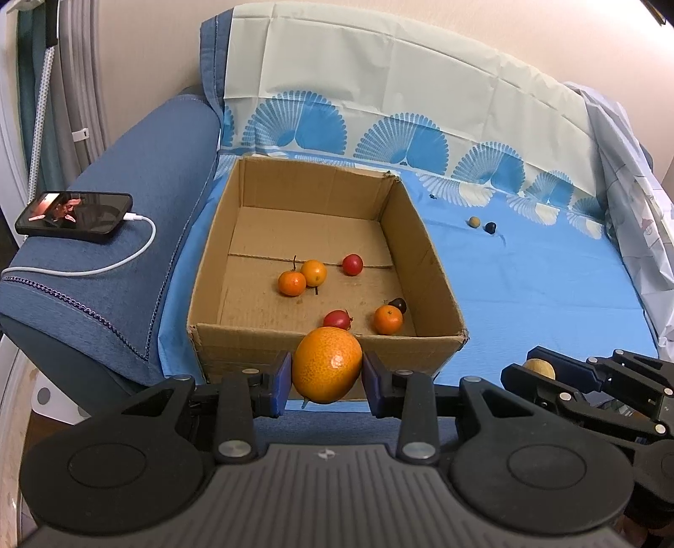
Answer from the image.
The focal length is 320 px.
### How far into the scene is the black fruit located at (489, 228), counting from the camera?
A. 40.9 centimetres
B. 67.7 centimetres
B

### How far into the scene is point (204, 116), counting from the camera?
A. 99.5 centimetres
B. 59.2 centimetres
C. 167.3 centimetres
B

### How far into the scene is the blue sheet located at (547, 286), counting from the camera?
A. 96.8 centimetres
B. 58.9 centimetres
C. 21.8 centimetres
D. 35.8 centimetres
B

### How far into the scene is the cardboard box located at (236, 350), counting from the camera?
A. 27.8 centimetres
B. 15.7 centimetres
A

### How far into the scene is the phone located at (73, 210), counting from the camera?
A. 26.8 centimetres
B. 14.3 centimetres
A

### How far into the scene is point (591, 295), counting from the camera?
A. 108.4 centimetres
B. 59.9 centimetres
B

